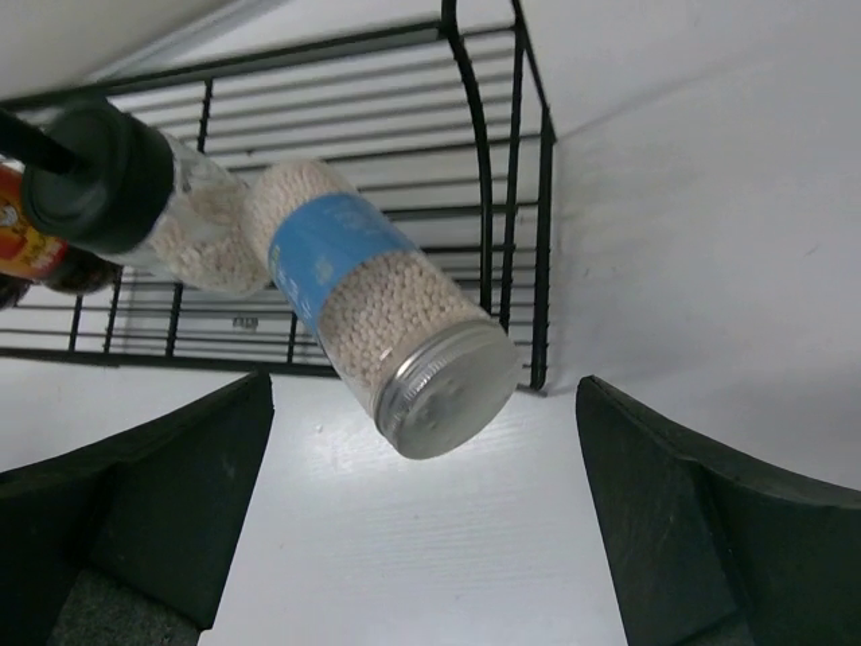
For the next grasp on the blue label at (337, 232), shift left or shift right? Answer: left
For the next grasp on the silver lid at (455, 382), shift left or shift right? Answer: right
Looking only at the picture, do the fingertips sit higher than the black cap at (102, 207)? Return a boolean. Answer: false
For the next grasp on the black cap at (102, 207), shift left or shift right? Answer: left
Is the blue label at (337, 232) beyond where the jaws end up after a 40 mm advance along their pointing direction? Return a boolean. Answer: true
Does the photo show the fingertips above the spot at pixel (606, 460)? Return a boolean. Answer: true
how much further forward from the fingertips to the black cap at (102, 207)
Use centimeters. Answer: 8.4 cm
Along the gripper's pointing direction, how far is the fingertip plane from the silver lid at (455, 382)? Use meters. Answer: 0.017 m
